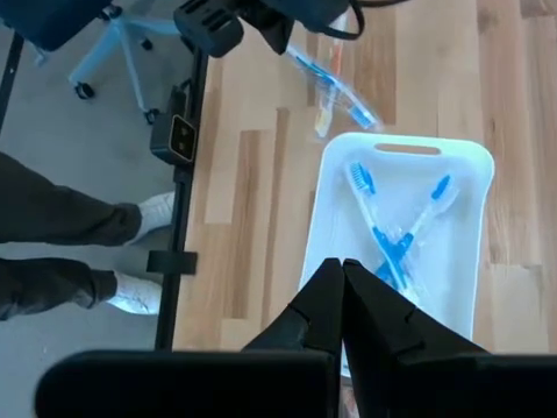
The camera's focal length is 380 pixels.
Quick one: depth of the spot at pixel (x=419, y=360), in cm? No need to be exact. 5 centimetres
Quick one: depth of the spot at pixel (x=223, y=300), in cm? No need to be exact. 41 centimetres
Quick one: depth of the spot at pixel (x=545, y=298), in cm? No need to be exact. 32 centimetres
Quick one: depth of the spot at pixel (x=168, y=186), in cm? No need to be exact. 147 centimetres
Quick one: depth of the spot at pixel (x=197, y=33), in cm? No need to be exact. 30 centimetres
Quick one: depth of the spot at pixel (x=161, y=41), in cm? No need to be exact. 164 centimetres
